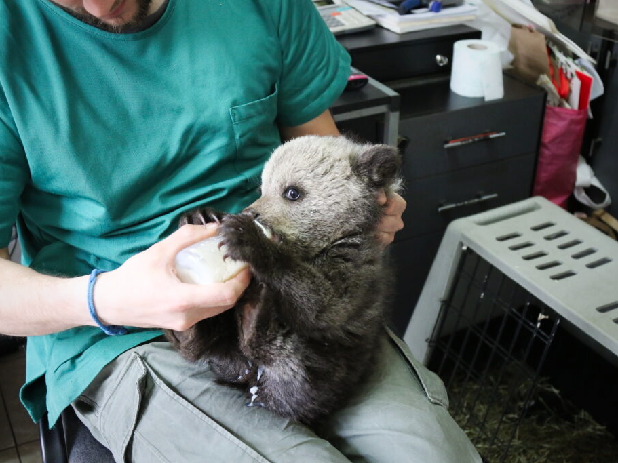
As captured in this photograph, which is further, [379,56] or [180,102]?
[379,56]

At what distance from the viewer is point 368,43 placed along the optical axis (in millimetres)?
2126

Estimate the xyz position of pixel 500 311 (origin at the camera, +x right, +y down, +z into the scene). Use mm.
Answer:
(745, 312, 2498)

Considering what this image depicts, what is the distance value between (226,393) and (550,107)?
66.8 inches

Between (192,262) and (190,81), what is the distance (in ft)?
1.27

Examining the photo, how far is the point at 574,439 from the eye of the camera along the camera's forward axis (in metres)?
2.15

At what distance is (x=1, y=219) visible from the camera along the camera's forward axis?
1.09m

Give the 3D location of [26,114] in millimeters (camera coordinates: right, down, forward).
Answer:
(-473, -196, 1068)

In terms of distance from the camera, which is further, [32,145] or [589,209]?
[589,209]

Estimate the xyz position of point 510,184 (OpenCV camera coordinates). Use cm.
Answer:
(75, -18, 237)

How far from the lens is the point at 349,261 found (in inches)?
47.9

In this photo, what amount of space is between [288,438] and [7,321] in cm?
52

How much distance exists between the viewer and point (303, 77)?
4.61 feet

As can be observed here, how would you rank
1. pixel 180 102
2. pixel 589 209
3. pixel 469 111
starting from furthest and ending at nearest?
pixel 589 209 → pixel 469 111 → pixel 180 102

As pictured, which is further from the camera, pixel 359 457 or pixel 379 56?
pixel 379 56

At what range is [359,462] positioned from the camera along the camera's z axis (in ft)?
3.96

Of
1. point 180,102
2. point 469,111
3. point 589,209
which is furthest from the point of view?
point 589,209

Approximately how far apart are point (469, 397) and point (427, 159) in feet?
2.88

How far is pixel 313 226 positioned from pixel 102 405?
52 centimetres

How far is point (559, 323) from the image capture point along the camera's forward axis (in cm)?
225

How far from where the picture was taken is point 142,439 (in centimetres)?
113

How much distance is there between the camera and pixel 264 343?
1114 mm

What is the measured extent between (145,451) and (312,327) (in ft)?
1.20
